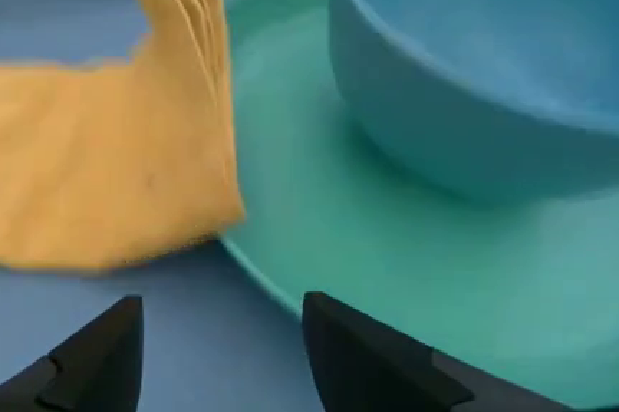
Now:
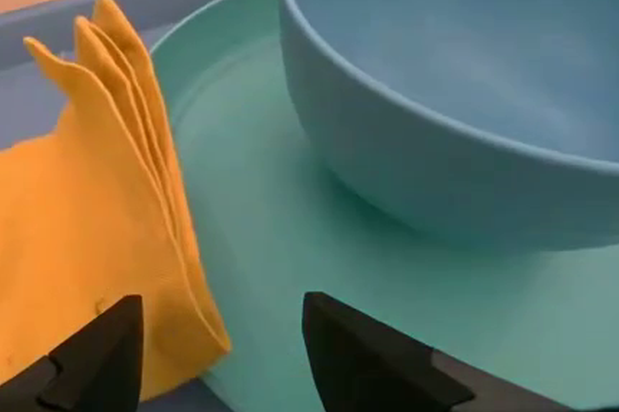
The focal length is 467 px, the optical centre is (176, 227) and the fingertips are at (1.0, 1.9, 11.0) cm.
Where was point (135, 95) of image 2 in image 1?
[207, 26]
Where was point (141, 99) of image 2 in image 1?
[210, 31]
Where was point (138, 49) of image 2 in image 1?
out of view
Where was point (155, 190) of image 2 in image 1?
[206, 96]
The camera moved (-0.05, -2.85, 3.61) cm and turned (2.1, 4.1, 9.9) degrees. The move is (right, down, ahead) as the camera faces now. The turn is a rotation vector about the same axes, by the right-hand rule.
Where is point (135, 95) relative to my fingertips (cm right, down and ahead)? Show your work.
Match in image 1: (207, 26)
Lens distortion: small
Without the rotation = (207, 26) rotated by (-2.1, -4.1, -9.9) degrees = (140, 46)
Disparity in y = 46 − 95 = -49 px
Pixels from centre = 46 − 227 = -181 px
Depth = (focal length × move down − pixels from centre × move ahead) ÷ disparity = (467 × (-2.85) − (-181) × 3.61) ÷ (-49) = (-1330.95 − (-653.41)) ÷ (-49) = -677.54 ÷ (-49) = 13.8 cm
Right of the camera = (x − centre x) × depth ÷ focal length = (135 − 176) × 13.8 ÷ 467 = -1.2 cm
Down from the camera = (y − centre y) × depth ÷ focal length = (95 − 227) × 13.8 ÷ 467 = -3.9 cm
From the fingertips = (right, down, depth) − fingertips = (-1.2, -3.9, 13.8) − (1.0, 1.9, 11.0) = (-2.2, -5.8, 2.8) cm
Would closing now pinch that exact spot? no
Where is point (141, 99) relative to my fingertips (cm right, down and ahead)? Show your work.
Match in image 1: (210, 31)
Lens distortion: small
Without the rotation = (210, 31) rotated by (-2.1, -4.1, -9.9) degrees = (144, 51)
Disparity in y = 51 − 99 = -48 px
Pixels from centre = 51 − 227 = -176 px
Depth = (focal length × move down − pixels from centre × move ahead) ÷ disparity = (467 × (-2.85) − (-176) × 3.61) ÷ (-48) = (-1330.95 − (-635.36)) ÷ (-48) = -695.59 ÷ (-48) = 14.5 cm
Right of the camera = (x − centre x) × depth ÷ focal length = (141 − 176) × 14.5 ÷ 467 = -1.1 cm
Down from the camera = (y − centre y) × depth ÷ focal length = (99 − 227) × 14.5 ÷ 467 = -4.0 cm
From the fingertips = (right, down, depth) − fingertips = (-1.1, -4.0, 14.5) − (1.0, 1.9, 11.0) = (-2.1, -5.9, 3.5) cm
Would closing now pinch that exact spot? no
